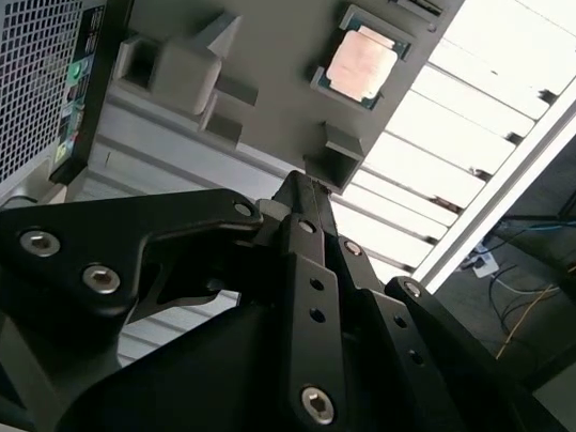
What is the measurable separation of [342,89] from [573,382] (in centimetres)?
184.8

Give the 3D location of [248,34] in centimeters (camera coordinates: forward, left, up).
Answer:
(31.8, 3.0, 13.7)

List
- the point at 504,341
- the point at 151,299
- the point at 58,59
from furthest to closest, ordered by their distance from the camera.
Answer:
the point at 504,341, the point at 58,59, the point at 151,299

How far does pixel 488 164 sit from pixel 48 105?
0.354 metres

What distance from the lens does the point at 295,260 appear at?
9.8cm

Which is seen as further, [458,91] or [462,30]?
[458,91]

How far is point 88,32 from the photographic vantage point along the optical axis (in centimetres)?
28.7

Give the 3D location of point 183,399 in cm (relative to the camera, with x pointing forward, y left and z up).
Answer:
(6.2, 1.6, -2.7)

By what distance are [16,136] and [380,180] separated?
28.6cm

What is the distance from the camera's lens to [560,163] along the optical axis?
1.242 m

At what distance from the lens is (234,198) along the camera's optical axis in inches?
4.58

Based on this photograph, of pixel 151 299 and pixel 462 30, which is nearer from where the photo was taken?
pixel 151 299

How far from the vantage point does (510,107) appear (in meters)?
0.354

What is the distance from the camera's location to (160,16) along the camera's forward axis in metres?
0.311

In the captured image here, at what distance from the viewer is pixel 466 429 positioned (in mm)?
71

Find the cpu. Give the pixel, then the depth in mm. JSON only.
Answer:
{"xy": [361, 62], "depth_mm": 314}

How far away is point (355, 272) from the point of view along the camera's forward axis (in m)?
0.114

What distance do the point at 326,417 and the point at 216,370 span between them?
0.064ft
